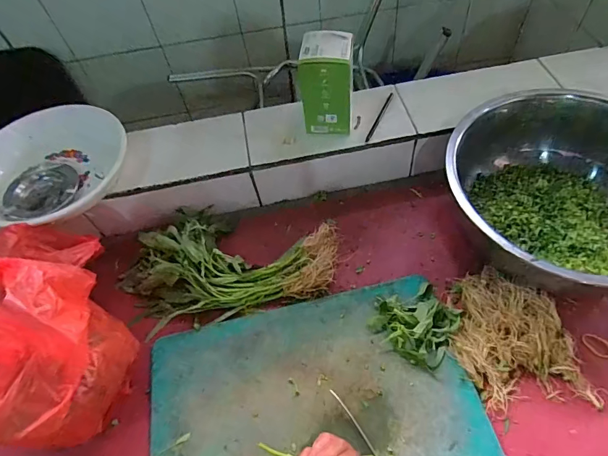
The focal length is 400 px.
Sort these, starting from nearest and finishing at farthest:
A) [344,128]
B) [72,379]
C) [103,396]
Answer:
1. [72,379]
2. [103,396]
3. [344,128]

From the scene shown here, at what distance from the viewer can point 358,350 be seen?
59.1cm

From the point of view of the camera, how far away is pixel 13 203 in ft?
2.308

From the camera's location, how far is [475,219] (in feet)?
1.797

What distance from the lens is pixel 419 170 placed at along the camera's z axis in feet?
2.559

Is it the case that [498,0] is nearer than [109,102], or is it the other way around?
[498,0]

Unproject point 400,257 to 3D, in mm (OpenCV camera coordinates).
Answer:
(167, 52, 688)

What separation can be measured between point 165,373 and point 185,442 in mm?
101

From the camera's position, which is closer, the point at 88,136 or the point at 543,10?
the point at 88,136

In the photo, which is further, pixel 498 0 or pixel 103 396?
pixel 498 0

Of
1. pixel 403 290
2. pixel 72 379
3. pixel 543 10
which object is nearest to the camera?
pixel 72 379

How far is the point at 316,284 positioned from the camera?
2.102 ft

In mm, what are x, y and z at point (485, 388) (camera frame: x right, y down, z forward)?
(251, 220, 540)

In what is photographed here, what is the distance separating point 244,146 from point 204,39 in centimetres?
105.8

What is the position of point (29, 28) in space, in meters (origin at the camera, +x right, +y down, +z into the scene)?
(-1.048, -0.764, 1.606)

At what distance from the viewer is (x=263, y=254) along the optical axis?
28.16 inches

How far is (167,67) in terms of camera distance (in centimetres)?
163.2

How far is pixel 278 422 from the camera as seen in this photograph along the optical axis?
0.550 m

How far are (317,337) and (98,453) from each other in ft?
1.097

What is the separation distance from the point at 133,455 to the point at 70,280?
261 millimetres

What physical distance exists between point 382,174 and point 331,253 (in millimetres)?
227

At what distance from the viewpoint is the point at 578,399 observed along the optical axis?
51.9 centimetres

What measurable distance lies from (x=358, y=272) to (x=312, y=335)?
13.6cm
